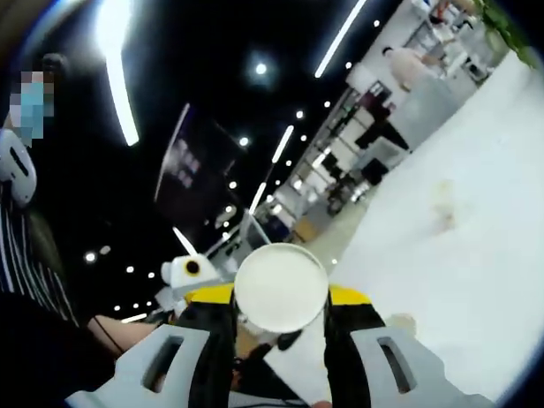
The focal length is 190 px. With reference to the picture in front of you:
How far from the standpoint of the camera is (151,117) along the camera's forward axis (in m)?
1.971

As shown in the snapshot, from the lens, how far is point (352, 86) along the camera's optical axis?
4272 mm

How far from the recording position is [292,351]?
1.288 ft

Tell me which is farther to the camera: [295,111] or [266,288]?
[295,111]

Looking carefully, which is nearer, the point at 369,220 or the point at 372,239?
the point at 372,239

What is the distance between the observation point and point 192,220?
2.701ft

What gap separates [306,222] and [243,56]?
15.010 ft

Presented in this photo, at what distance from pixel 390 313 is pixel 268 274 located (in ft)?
1.031

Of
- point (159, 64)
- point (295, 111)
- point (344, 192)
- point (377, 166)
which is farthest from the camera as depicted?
point (344, 192)

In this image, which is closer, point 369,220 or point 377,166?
point 369,220

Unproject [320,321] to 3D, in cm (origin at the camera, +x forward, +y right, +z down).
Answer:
(43.5, 13.1, 32.7)

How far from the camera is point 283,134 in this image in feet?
15.525

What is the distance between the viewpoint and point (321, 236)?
5333 millimetres

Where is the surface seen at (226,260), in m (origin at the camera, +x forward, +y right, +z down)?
(6.611, -1.692, 2.072)

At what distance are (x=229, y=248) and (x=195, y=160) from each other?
20.943 feet

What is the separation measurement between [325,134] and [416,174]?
18.527 ft

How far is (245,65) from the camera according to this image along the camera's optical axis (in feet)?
7.772

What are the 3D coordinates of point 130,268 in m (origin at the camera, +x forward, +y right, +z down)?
(3.542, -3.605, 1.628)

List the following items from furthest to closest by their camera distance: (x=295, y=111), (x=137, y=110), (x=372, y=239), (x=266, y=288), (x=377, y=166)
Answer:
(x=295, y=111)
(x=377, y=166)
(x=137, y=110)
(x=372, y=239)
(x=266, y=288)

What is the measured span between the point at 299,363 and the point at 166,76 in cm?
274.2

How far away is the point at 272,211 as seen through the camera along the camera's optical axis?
6549mm

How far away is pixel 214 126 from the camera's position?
61.2 cm

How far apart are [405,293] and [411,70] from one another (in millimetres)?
2424
